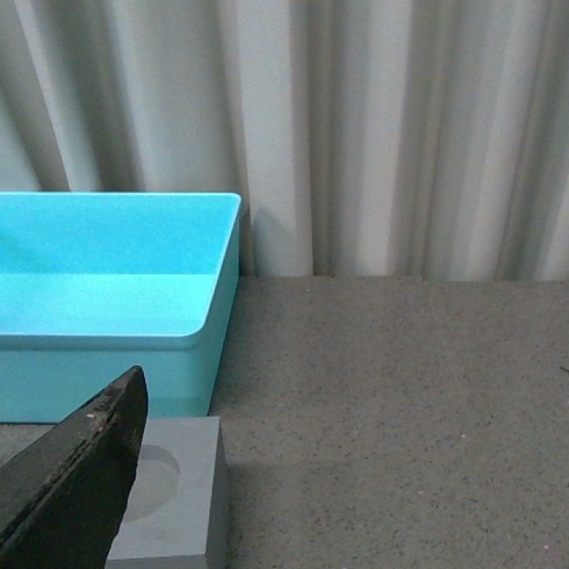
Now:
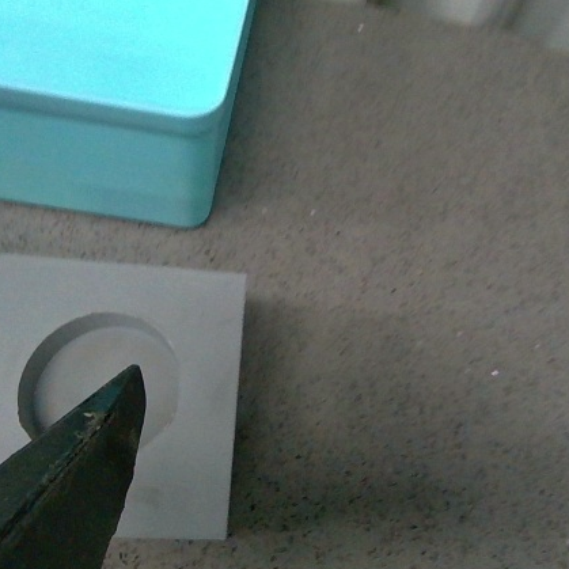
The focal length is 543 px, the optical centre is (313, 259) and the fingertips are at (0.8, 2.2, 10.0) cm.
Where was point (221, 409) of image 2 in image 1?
[203, 485]
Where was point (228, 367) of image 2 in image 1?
[208, 463]
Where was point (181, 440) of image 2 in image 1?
[178, 505]
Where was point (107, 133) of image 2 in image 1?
[137, 355]
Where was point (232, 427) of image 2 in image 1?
[209, 496]
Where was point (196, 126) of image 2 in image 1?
[189, 342]
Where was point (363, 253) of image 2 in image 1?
[316, 425]
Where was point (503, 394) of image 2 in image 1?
[428, 506]
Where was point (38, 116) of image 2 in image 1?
[96, 349]
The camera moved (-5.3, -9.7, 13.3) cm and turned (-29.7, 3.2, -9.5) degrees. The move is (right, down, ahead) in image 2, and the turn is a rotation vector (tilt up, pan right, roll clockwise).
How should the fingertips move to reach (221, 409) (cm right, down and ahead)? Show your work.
Same point in image 1: (203, 485)
Lens distortion: small
With the camera's turn undone = (203, 485) rotated by (29.7, -3.2, 9.5) degrees = (167, 171)
Shift in y = 171 - 409 = -238 px
Pixels from centre = 171 - 259 = -88 px
Depth = (focal length · move down - pixels from centre · move ahead) / shift = (543 · (-9.7) - (-88) · 13.3) / (-238) = (-5267.1 - (-1170.4)) / (-238) = -4096.7 / (-238) = 17.2 cm
Right of the camera = (x - centre x) · depth / focal length = (221 - 313) · 17.2 / 543 = -2.9 cm
Down from the camera = (y - centre y) · depth / focal length = (409 - 259) · 17.2 / 543 = 4.8 cm
Offset = (right, down, depth) - fingertips = (-2.9, 4.8, 17.2) - (0.8, 2.2, 10.0) = (-3.7, 2.6, 7.2) cm
Between the fingers? no
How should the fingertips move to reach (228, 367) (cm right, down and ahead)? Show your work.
Same point in image 1: (208, 463)
Lens distortion: small
With the camera's turn undone = (208, 463) rotated by (29.7, -3.2, 9.5) degrees = (173, 152)
Shift in y = 152 - 367 = -215 px
Pixels from centre = 152 - 259 = -107 px
Depth = (focal length · move down - pixels from centre · move ahead) / shift = (543 · (-9.7) - (-107) · 13.3) / (-215) = (-5267.1 - (-1423.1)) / (-215) = -3844 / (-215) = 17.9 cm
Right of the camera = (x - centre x) · depth / focal length = (228 - 313) · 17.9 / 543 = -2.8 cm
Down from the camera = (y - centre y) · depth / focal length = (367 - 259) · 17.9 / 543 = 3.6 cm
Offset = (right, down, depth) - fingertips = (-2.8, 3.6, 17.9) - (0.8, 2.2, 10.0) = (-3.6, 1.4, 7.9) cm
Between the fingers? no
